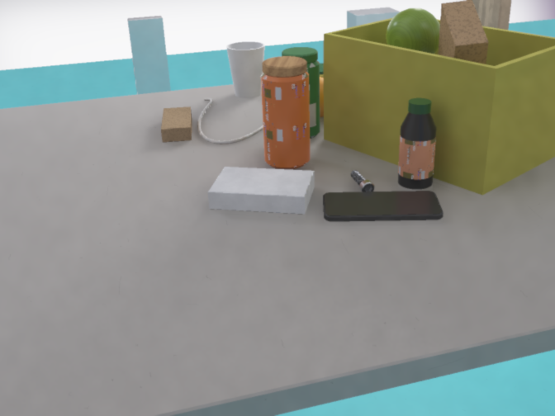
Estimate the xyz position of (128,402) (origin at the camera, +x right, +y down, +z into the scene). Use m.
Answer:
(-0.123, 0.161, 0.561)

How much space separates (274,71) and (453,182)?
0.288 meters

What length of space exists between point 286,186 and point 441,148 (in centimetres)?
22.3

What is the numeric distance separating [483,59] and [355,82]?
0.628 ft

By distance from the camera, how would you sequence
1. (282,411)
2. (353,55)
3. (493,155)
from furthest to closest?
1. (353,55)
2. (493,155)
3. (282,411)

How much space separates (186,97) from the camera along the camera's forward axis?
132.1 cm

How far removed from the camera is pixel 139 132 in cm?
115.1

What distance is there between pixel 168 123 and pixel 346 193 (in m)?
0.375

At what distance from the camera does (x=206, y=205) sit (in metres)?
0.889

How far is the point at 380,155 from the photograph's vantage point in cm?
100.6

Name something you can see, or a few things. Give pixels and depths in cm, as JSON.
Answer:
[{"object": "box", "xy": [176, 125], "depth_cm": 110.8}, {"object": "cup", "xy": [246, 67], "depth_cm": 127.2}, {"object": "phone", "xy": [381, 205], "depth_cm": 85.0}]

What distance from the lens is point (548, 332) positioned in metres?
0.628

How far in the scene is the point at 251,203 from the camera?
862 millimetres

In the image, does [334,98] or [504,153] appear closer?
[504,153]

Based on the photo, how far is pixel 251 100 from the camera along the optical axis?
129.3 cm

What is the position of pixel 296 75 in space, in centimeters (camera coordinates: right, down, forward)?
(2.5, -18.2, 92.4)

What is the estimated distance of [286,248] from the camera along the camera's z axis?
78.0cm
